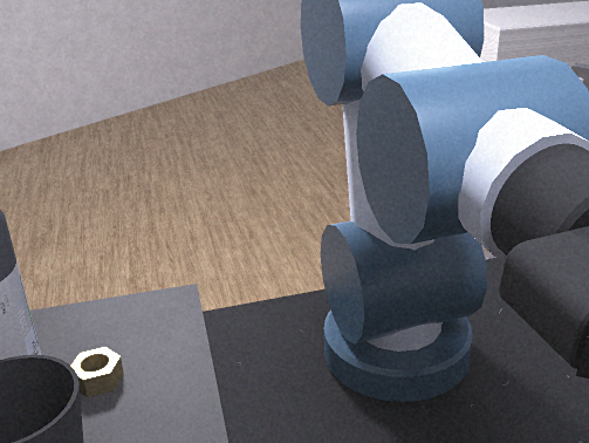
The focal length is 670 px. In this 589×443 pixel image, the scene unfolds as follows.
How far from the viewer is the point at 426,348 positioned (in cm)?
58.0

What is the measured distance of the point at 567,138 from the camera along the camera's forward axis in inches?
13.54

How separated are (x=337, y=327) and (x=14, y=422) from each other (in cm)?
27.3

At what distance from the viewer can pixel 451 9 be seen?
483 millimetres

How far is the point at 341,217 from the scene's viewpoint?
2.74 metres

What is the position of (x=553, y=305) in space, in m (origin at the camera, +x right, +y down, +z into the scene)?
(0.106, 0.034, 0.271)

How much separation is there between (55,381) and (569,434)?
394 mm

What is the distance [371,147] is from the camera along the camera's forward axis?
1.391 feet

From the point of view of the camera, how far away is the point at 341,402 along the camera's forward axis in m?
0.58

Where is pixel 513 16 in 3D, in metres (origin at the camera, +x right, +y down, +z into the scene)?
(0.570, -0.532, 1.710)

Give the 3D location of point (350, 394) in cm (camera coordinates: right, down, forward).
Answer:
(4.9, 15.0, 58.5)

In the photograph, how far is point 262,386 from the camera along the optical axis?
0.60 metres

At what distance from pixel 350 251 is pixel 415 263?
0.175ft

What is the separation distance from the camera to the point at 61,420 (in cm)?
41.4

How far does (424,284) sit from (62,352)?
0.35 metres

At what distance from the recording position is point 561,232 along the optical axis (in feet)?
0.99
